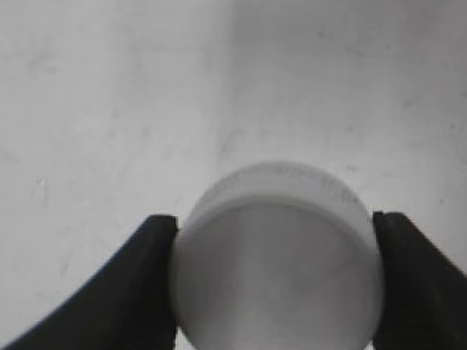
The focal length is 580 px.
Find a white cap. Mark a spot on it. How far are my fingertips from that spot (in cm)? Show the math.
Where the fingertips would meet: pixel (276, 257), depth ≈ 12.1 cm
White cap: pixel (276, 274), depth ≈ 10.6 cm
Forward = object depth - fingertip depth = 10.6 - 12.1 = -1.5 cm
Right of the fingertips ≈ 0.0 cm
Down from the fingertips ≈ 0.0 cm
Straight-line distance = √(forward² + right² + down²) = √((-1.5)² + 0.0² + 0.0²) = 1.5 cm
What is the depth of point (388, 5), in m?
0.148
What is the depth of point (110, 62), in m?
0.162
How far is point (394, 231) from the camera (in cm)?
10.6
